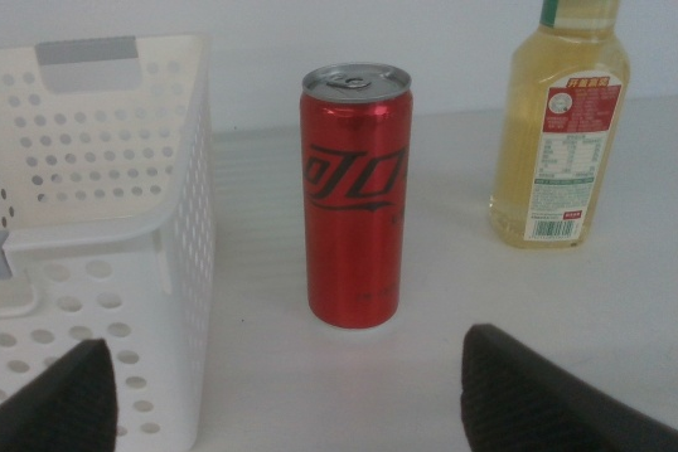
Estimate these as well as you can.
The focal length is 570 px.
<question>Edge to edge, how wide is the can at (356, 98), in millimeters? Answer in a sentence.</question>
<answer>The can at (356, 98) measures 51 mm across.</answer>
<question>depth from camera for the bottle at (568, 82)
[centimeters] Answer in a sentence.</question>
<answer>Relative to the camera, the bottle at (568, 82) sits at a depth of 32.9 cm.</answer>
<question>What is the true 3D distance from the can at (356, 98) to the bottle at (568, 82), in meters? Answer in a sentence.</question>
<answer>The bottle at (568, 82) lies at a distance from the can at (356, 98) of about 0.152 m.</answer>
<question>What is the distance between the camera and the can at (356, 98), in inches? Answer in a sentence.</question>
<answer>In this image, the depth of the can at (356, 98) is roughly 10.1 in.</answer>
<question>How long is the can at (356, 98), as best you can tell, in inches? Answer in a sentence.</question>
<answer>The physical length of the can at (356, 98) comes to roughly 5.8 in.</answer>
